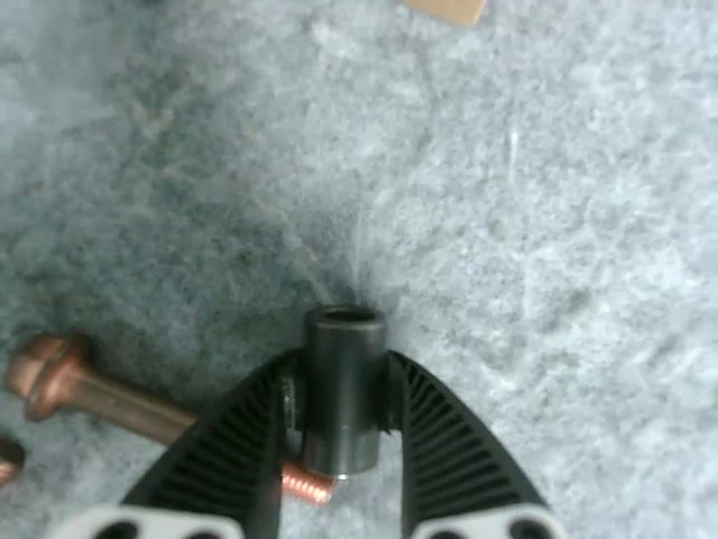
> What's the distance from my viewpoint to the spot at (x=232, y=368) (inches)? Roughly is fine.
5 in
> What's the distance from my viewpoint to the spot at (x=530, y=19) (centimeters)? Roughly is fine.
13 cm
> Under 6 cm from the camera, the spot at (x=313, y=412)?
no
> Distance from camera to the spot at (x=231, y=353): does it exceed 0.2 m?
no
